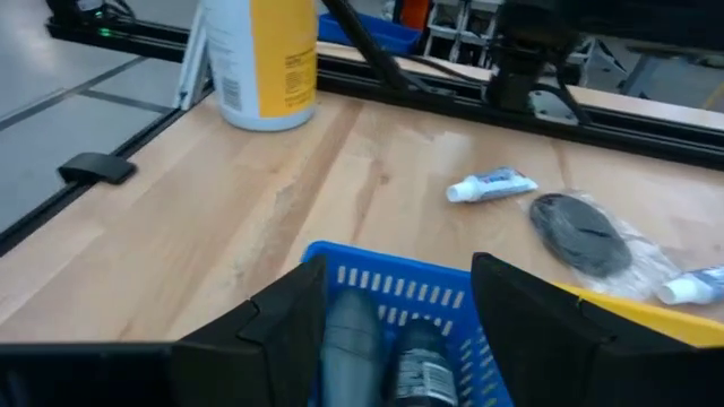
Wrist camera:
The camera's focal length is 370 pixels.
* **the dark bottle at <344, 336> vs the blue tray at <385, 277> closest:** dark bottle
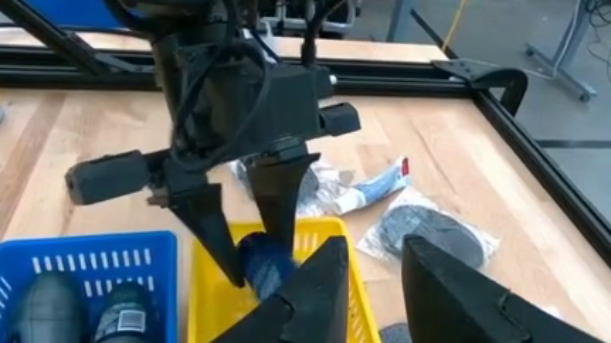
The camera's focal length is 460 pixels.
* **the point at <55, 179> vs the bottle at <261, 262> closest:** bottle at <261, 262>
